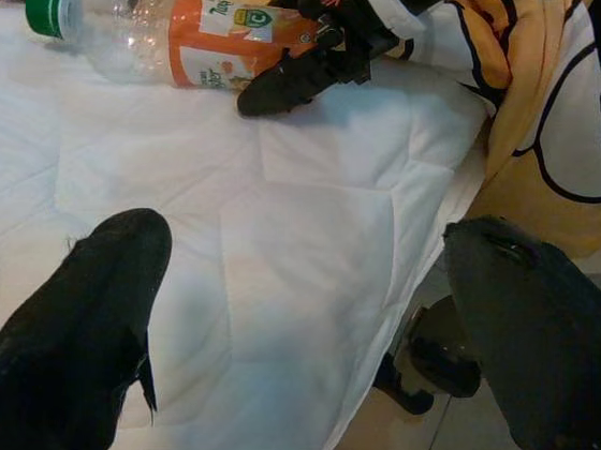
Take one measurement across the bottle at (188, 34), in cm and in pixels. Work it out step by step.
Physical size ≈ 16.8 cm
Edges: (28, 23), (311, 43)
Size in the image = sqrt((311 - 28)^2 + (43 - 23)^2) = 284 px
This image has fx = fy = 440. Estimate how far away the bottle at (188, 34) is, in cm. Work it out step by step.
Depth = focal length * physical size / size in the image = 440 * 16.8 / 284 = 26.0 cm
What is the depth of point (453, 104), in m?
0.326
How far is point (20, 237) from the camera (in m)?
0.230
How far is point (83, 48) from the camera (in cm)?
28.3
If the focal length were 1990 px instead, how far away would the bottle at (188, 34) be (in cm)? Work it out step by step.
Depth = focal length * physical size / size in the image = 1990 * 16.8 / 284 = 117.7 cm
